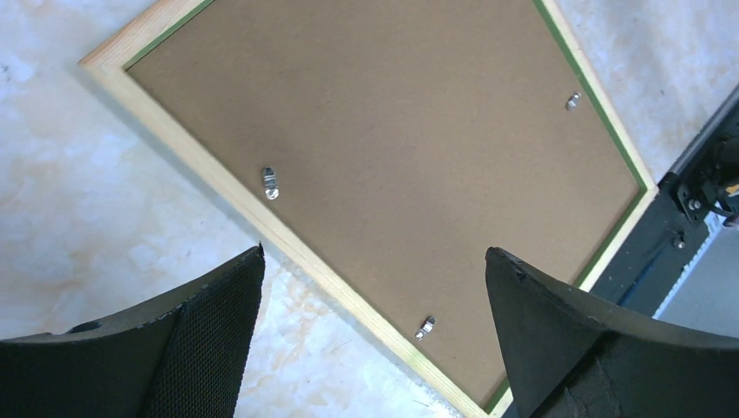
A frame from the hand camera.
From the jaws, how far left or right is the board @ (x=393, y=99)?
Right by 0.014 meters

From the jaws, how far left or right is the small metal clip @ (x=267, y=173)?
[a] left by 0.077 meters
[b] right by 0.077 meters
a

What distance is the board @ (x=393, y=99) from the camera at?
[a] 0.205 meters
[b] 0.302 meters
[c] 0.139 meters
b

What forward distance along the gripper's pointing direction separates the fingertips from the small metal clip @ (x=267, y=173)?
[a] 0.111 meters
[b] 0.066 meters
[c] 0.040 meters
a

